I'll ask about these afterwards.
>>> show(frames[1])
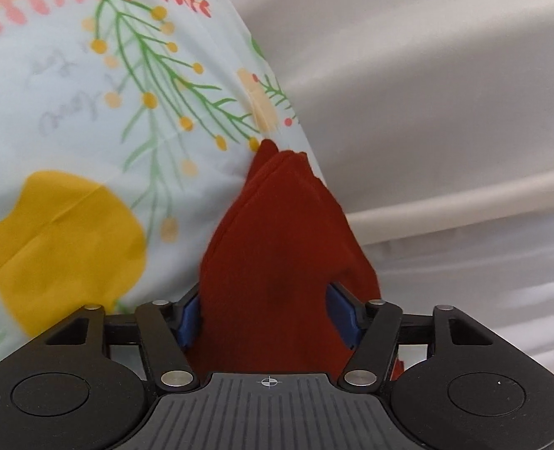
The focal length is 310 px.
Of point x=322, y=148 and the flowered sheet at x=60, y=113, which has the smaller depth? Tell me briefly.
It's the flowered sheet at x=60, y=113.
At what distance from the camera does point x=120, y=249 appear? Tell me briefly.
Somewhere near 126mm.
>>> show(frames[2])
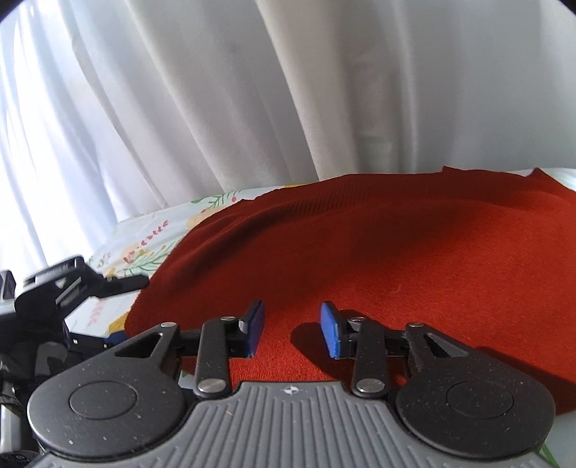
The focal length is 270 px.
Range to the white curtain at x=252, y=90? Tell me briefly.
Roughly 308mm from the viewpoint.
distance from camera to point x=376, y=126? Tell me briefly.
Estimated at 294mm.
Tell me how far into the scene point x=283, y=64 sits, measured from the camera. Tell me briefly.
Point x=283, y=64 sits about 258mm away.
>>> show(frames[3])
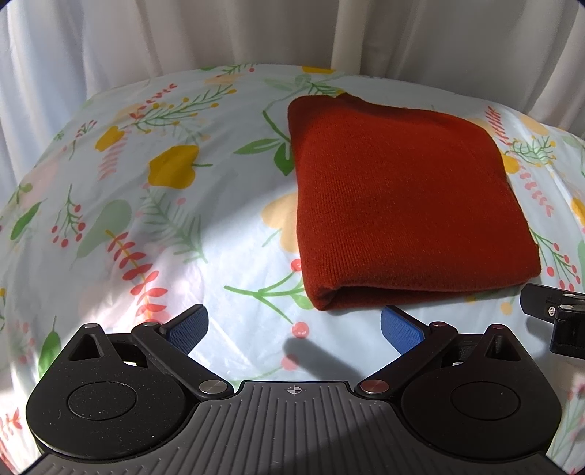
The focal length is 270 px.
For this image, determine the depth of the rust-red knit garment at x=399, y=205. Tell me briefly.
Its depth is about 190mm.
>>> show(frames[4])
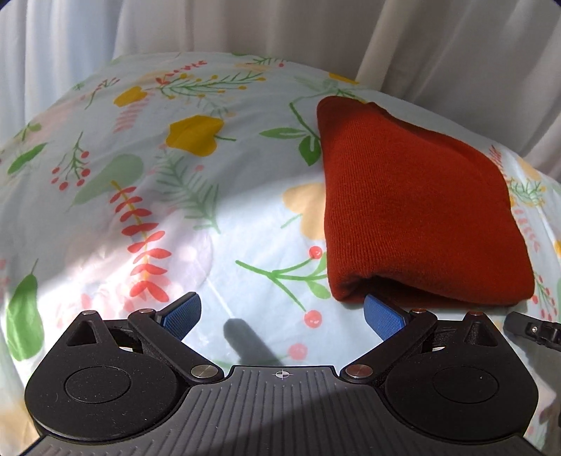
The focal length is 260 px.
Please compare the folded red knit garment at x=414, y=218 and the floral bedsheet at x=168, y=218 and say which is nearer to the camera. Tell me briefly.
The folded red knit garment is nearer the lens.
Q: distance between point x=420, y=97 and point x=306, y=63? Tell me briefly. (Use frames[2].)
Close to 139mm.
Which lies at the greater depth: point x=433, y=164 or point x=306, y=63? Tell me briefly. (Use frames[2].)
Point x=433, y=164 is further.
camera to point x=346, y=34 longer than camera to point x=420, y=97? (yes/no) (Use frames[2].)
no
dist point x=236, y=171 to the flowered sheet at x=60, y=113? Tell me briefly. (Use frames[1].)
It's about 130mm.
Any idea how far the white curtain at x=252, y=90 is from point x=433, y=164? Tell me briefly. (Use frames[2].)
roughly 257mm
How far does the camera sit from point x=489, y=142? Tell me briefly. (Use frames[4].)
The camera is 400mm from point x=489, y=142.
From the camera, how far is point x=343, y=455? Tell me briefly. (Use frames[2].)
About 37mm from the camera.
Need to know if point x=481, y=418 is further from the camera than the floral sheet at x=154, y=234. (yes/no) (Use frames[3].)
no
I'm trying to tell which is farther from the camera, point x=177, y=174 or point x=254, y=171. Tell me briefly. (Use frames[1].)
Point x=254, y=171 is deeper.
